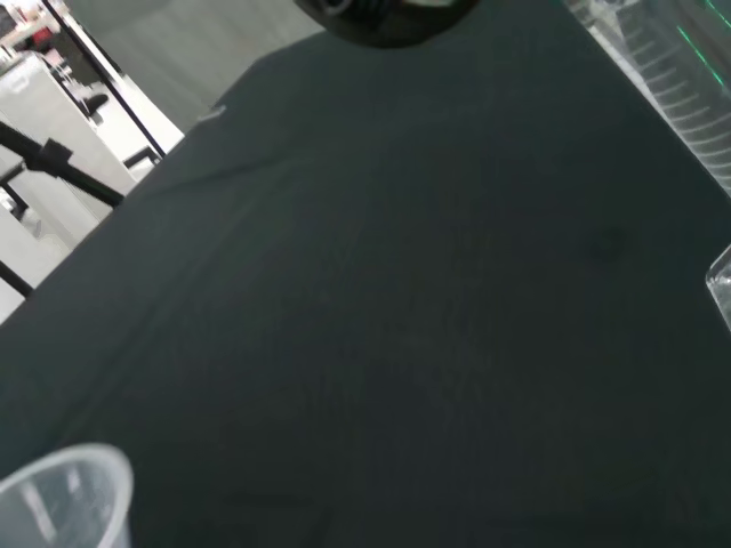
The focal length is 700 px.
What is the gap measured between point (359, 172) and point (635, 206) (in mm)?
239

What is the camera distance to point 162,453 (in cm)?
38.9

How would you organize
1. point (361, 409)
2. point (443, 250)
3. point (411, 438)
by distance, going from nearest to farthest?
point (411, 438), point (361, 409), point (443, 250)

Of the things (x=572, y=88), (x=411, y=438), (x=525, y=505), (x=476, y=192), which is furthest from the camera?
(x=572, y=88)

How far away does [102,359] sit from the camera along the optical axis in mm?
511

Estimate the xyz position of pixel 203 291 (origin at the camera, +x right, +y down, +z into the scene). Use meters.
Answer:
(-0.122, 0.012, 0.516)

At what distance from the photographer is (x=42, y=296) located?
2.195 feet

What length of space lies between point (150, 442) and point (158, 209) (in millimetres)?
351

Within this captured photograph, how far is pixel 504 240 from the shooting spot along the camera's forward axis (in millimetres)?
385

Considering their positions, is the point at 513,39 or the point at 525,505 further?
the point at 513,39

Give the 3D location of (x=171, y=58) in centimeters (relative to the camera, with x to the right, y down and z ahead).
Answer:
(-43.6, -48.1, 155.9)

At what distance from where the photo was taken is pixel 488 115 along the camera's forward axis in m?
0.508

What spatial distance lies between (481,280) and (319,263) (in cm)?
13.5

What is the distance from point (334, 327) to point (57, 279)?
1.313 ft

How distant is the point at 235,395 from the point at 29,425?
0.616ft

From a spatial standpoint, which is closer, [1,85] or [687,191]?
[687,191]

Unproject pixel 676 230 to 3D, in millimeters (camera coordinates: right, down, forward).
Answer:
(143, -21, 327)

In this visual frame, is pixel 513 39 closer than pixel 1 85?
Yes

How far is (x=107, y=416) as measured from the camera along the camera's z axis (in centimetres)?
44.7

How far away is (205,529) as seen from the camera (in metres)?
0.328

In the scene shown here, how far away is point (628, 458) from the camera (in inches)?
9.94

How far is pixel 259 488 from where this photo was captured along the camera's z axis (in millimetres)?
331

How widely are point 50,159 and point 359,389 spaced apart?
65.1cm
